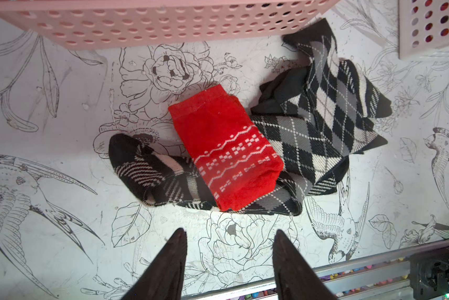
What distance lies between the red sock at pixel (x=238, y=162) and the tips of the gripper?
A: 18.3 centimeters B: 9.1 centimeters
B
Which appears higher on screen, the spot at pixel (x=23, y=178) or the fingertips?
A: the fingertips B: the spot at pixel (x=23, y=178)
B
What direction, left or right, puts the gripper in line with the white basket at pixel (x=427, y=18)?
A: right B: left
A
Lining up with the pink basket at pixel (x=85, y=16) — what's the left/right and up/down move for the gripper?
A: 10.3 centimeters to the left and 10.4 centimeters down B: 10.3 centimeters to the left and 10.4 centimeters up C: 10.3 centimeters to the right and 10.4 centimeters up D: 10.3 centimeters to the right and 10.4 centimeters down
B
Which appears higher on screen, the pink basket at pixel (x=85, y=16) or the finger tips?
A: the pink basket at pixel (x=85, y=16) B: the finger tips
A
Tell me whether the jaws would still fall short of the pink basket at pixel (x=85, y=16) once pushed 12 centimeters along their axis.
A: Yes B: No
B
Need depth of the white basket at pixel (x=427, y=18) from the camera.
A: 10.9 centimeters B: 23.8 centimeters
B
